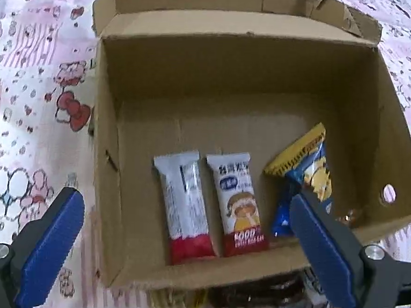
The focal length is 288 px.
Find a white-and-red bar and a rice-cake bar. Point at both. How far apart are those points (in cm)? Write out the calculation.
White-and-red bar: pixel (187, 213), depth: about 24.7 cm
Rice-cake bar: pixel (238, 205), depth: about 25.4 cm
Offset across the image: about 4.8 cm
Depth offset = 25.4 - 24.7 = 0.7 cm
Total distance = sqrt(offset across the image^2 + depth offset^2) = sqrt(4.8^2 + 0.7^2) = 4.9 cm
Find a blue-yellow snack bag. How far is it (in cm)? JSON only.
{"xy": [308, 175], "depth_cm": 24.2}
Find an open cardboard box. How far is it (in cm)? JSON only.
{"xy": [399, 124], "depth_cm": 22.6}
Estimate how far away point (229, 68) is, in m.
0.269
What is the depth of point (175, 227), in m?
0.242
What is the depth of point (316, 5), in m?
0.363
